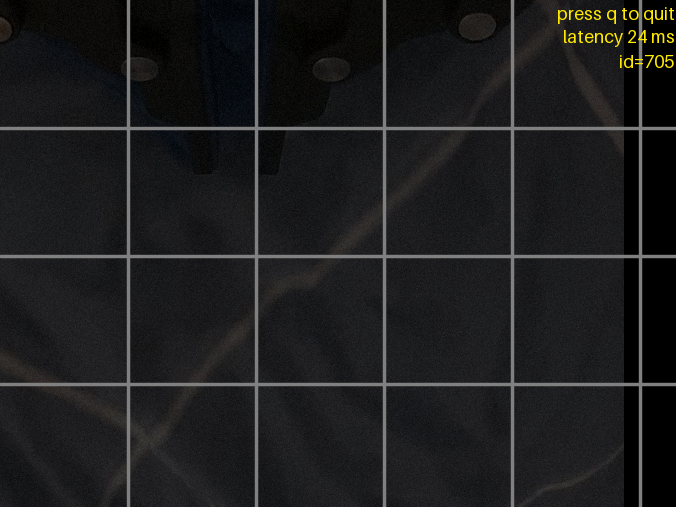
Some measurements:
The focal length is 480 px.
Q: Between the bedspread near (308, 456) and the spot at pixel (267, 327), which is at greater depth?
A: bedspread near (308, 456)
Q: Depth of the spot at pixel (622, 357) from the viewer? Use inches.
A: 9.7
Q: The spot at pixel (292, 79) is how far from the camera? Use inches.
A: 3.7
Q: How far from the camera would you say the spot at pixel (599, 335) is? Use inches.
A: 9.5
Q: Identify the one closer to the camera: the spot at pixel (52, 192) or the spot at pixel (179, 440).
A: spot at pixel (52, 192)
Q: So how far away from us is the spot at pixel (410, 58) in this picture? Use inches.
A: 7.4
